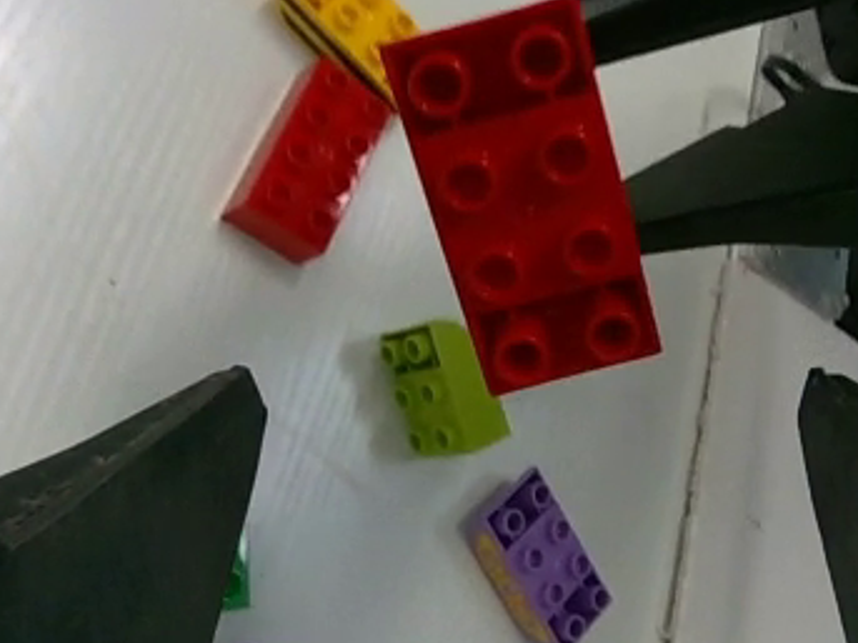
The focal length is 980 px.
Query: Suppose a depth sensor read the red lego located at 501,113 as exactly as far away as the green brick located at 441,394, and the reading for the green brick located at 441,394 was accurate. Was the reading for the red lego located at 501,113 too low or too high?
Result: Too high
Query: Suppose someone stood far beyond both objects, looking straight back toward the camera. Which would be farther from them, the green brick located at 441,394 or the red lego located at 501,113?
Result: The red lego
